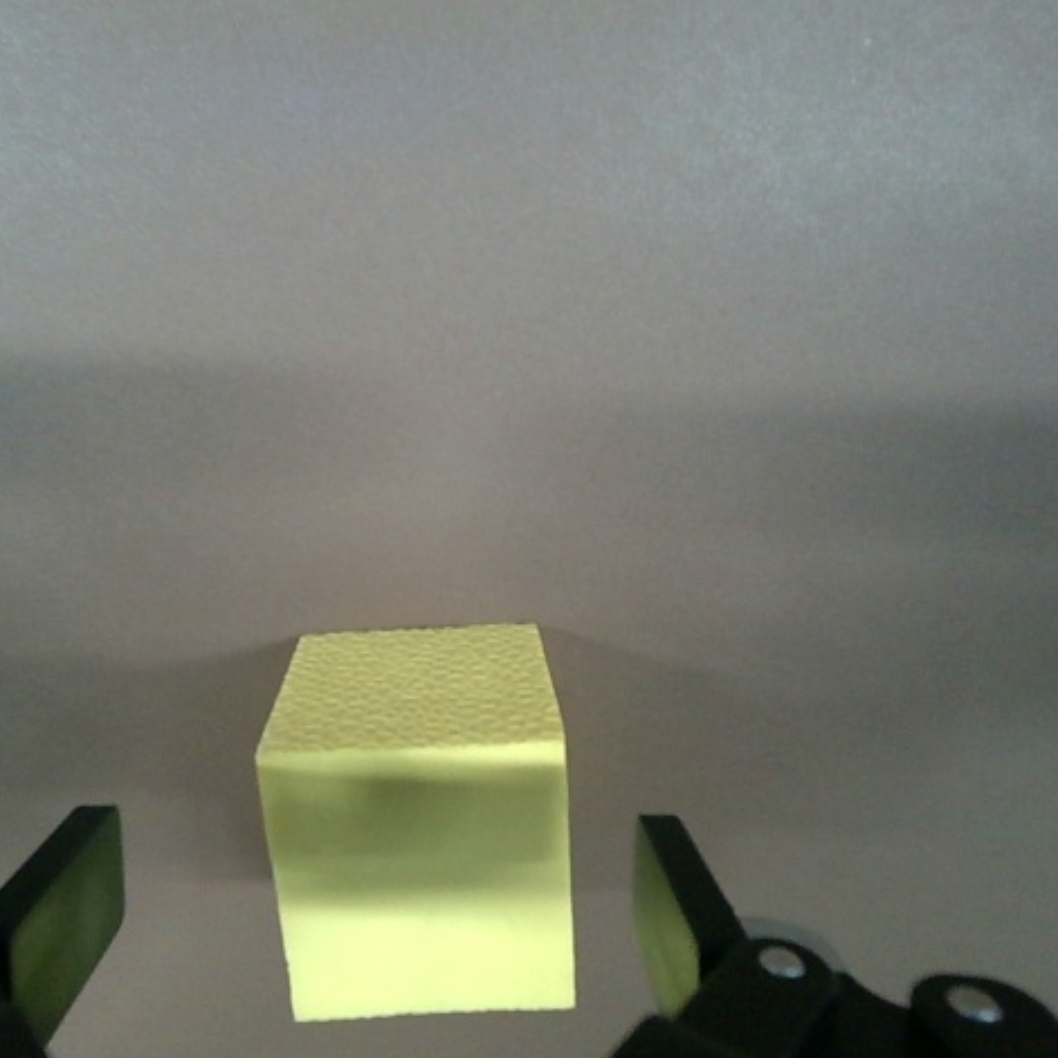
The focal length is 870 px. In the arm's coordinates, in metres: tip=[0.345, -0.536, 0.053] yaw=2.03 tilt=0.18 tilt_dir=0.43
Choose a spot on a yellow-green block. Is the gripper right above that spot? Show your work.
Yellow-green block: at (423, 816)
Where the gripper would land: (379, 850)
Gap right in the image ≈ 0.008 m
Gap up in the image ≈ 0.008 m
Image right, in the arm's axes = (cos(yaw), sin(yaw)) = (cos(2.03), sin(2.03)) = (-0.443, 0.896)
Image up, in the arm's axes = (-sin(yaw), cos(yaw)) = (-0.896, -0.443)
Move = gap right * image right + gap up * image up = 0.008 * (-0.443, 0.896) + 0.008 * (-0.896, -0.443) = (-0.011, 0.004) m
Target = tip + move = (0.345, -0.536) + (-0.011, 0.004) = (0.334, -0.532) m
Distance to move = sqrt((-0.011)^2 + 0.004^2) = 0.012 m
Lined up (within 0.02 m)? 0.012 < 0.02, so yes
